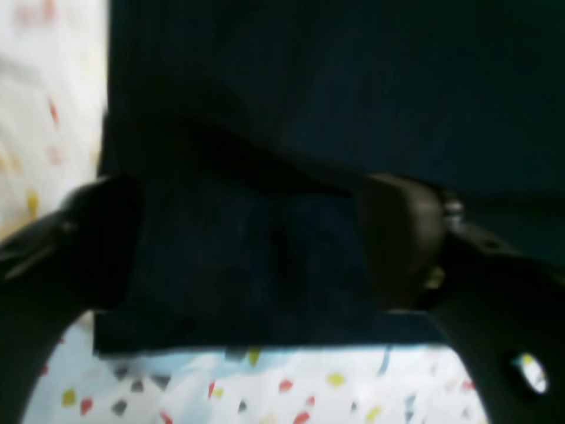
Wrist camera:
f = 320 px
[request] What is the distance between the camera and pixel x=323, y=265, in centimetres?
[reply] About 15.8cm.
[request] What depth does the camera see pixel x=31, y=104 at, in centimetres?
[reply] About 13.1cm.
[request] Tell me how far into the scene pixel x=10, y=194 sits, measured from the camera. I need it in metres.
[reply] About 0.132m.
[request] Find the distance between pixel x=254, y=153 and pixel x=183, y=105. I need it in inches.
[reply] About 1.4in.
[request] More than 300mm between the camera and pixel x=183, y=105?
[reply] Nope.
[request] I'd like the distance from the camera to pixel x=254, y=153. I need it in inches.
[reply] About 5.4in.
